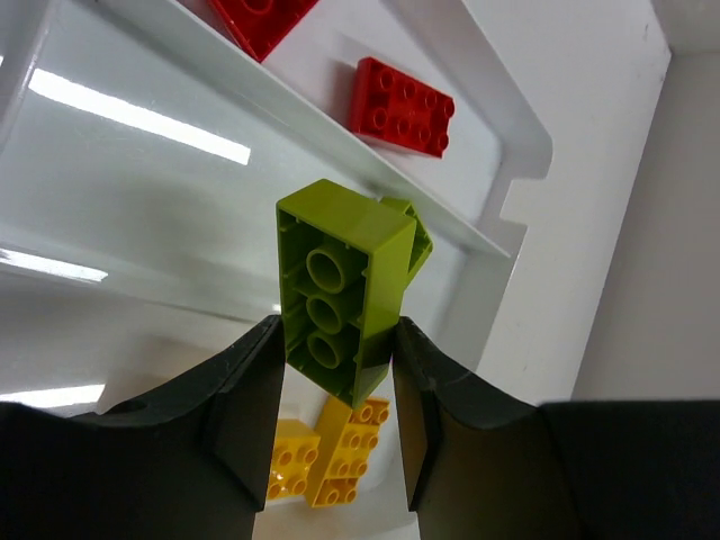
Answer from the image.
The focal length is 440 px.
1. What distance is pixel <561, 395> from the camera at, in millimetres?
about 550 mm
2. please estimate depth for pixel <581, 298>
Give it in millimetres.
about 509 mm
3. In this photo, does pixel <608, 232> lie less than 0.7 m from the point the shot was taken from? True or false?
true
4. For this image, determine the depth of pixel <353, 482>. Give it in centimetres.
about 24.7 cm
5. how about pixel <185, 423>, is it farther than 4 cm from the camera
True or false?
true
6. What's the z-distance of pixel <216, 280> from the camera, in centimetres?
about 17.8 cm
